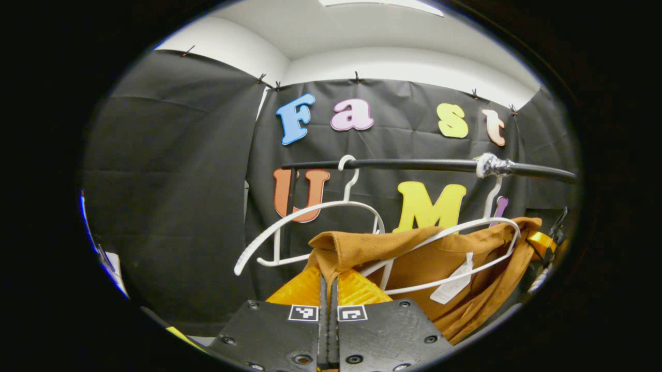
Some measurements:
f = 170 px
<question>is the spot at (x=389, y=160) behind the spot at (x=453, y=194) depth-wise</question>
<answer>no</answer>
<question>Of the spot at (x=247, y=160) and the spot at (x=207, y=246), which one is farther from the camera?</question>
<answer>the spot at (x=247, y=160)</answer>
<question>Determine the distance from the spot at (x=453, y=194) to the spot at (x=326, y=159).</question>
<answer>roughly 60.5 centimeters</answer>
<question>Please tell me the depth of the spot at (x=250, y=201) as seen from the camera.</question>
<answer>roughly 85.0 centimeters</answer>
